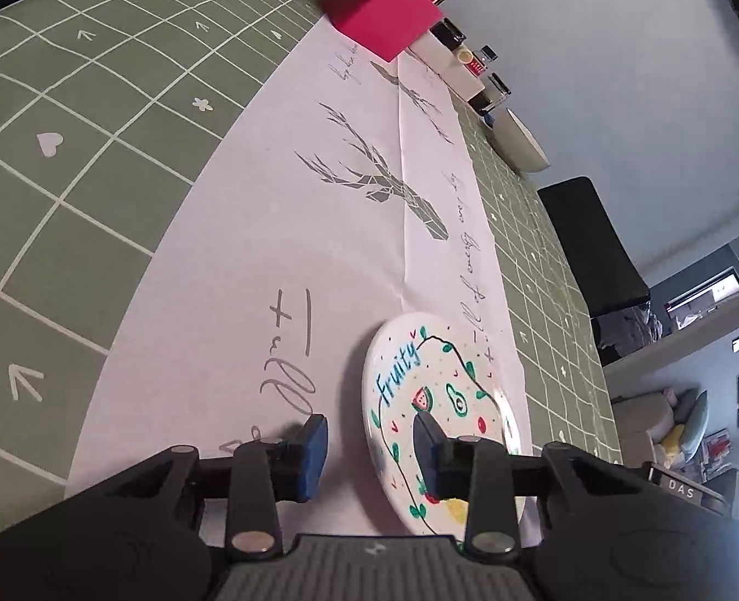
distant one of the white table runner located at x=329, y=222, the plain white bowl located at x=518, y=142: plain white bowl
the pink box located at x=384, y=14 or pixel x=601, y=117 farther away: pixel x=601, y=117
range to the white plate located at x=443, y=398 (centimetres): 23.3
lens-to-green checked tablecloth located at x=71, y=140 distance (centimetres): 14.0
